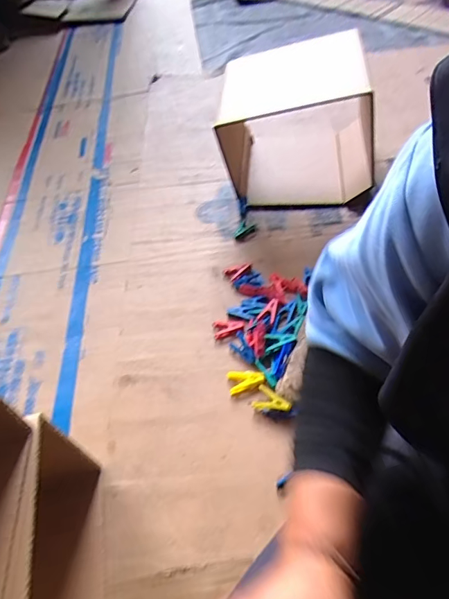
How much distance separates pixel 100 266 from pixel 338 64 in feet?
2.17

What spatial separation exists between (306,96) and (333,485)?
2.922ft

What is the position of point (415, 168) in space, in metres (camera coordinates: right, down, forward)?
(0.100, -0.069, 0.226)

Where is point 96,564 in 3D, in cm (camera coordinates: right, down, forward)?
(-15.6, 32.3, 52.6)

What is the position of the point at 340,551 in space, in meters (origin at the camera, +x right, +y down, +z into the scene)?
(0.073, 0.158, 0.271)

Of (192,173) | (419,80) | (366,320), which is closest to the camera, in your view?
(366,320)

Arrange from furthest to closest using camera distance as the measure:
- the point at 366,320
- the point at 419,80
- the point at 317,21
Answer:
the point at 317,21 > the point at 419,80 > the point at 366,320

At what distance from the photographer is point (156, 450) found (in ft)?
2.01

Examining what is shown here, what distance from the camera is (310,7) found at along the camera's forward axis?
62.05 inches

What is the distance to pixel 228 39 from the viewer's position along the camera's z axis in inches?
55.87

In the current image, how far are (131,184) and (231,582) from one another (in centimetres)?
80.2

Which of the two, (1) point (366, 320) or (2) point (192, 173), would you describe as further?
(2) point (192, 173)

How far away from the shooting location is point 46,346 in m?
0.75

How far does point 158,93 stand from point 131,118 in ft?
0.47

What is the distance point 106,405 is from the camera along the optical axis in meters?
0.66

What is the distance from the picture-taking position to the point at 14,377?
2.307 feet

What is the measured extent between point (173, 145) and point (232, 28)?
2.246 ft

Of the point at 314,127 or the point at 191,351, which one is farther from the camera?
the point at 314,127

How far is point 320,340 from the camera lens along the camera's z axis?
35.6 centimetres

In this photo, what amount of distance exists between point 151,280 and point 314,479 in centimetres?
57.1

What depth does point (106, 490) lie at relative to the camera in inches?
22.79

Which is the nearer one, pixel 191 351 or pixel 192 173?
pixel 191 351

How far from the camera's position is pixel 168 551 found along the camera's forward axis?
532 mm
